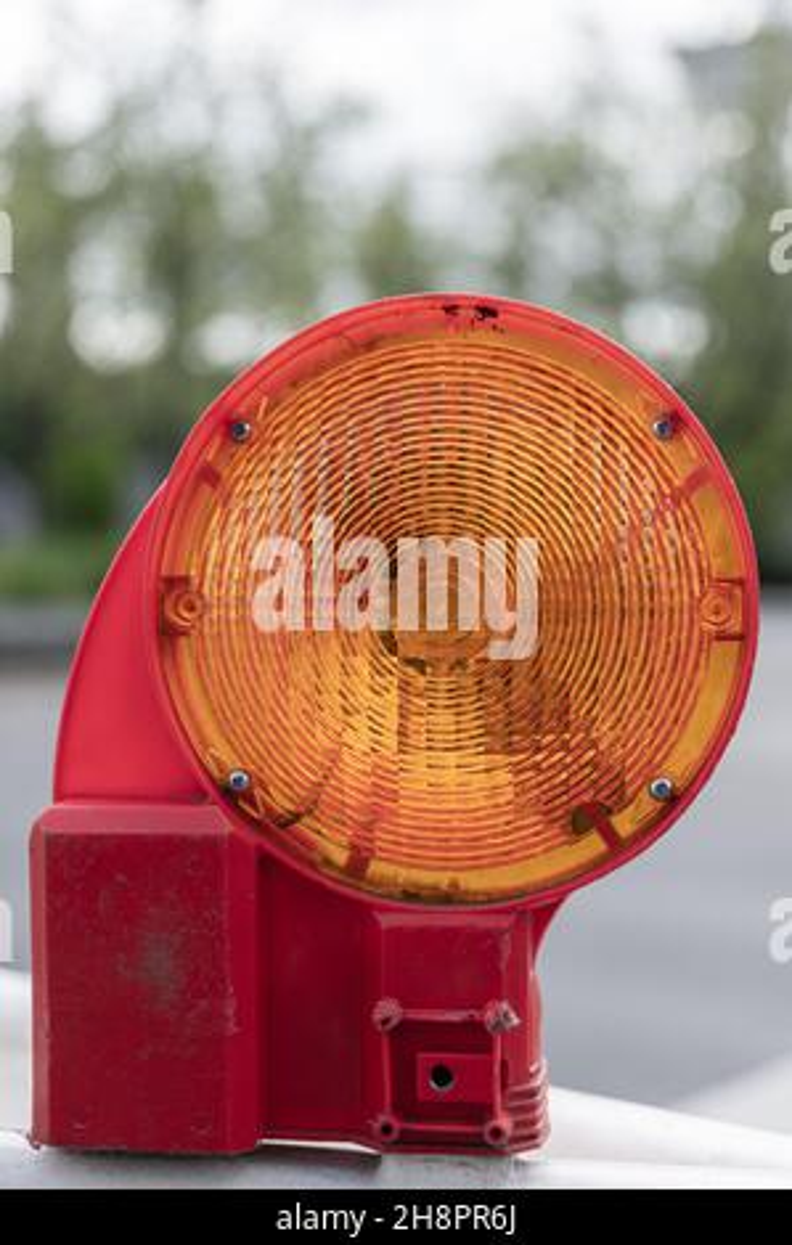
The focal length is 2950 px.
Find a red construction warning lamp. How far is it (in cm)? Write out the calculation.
Location: (374, 748)
Edge pixels: (160, 1145), (589, 335)
Apparent size = √((589 - 160)² + (1145 - 335)²) = 917 px
True size ≈ 28.2 cm
Distance from the camera = focal length · true size / apparent size = 2950 · 28.2 / 917 = 90.7 cm
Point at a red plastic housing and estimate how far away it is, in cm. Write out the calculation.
Location: (255, 949)
Edge pixels: (64, 719), (430, 1148)
Apparent size = √((430 - 64)² + (1148 - 719)²) = 564 px
True size ≈ 17.9 cm
Distance from the camera = focal length · true size / apparent size = 2950 · 17.9 / 564 = 93.6 cm
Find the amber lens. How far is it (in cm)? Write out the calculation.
Location: (441, 700)
Edge pixels: (207, 769), (716, 462)
Apparent size = √((716 - 207)² + (769 - 462)²) = 594 px
True size ≈ 18.1 cm
Distance from the camera = focal length · true size / apparent size = 2950 · 18.1 / 594 = 89.9 cm
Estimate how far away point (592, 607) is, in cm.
89.2
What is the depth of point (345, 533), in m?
0.896
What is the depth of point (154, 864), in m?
0.926
